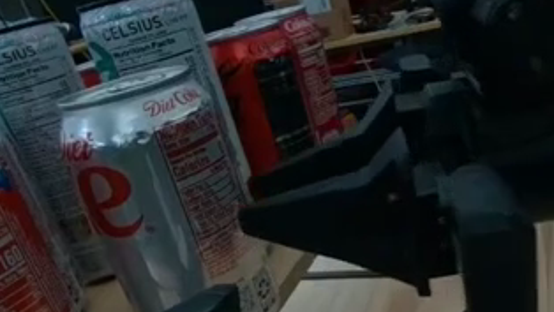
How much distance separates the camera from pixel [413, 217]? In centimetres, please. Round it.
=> 21 centimetres
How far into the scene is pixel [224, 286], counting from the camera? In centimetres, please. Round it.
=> 10 centimetres
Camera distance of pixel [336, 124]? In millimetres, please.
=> 429 millimetres
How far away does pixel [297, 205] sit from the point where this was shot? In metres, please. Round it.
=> 0.23 metres
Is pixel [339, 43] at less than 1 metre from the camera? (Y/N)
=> N
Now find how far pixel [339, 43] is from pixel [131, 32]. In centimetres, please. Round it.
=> 248 centimetres
